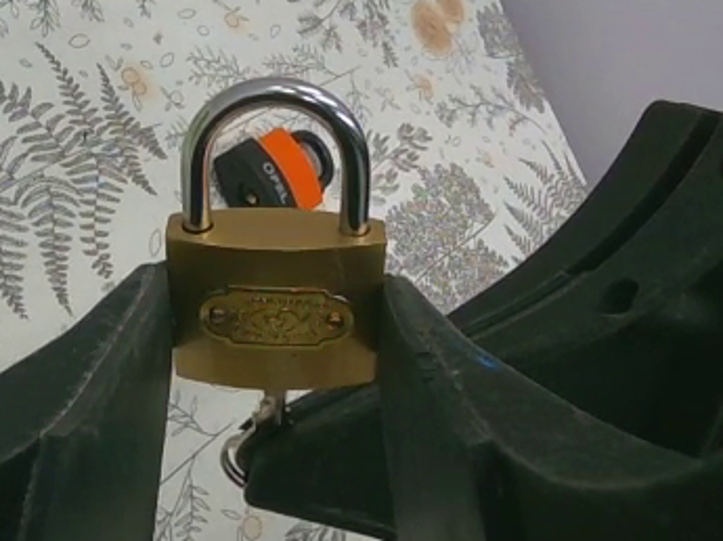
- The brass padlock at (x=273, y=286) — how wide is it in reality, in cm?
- Roughly 3.6 cm.
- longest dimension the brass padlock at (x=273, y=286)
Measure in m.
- Maybe 0.051 m.
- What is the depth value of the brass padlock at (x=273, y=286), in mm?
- Estimated at 135 mm.
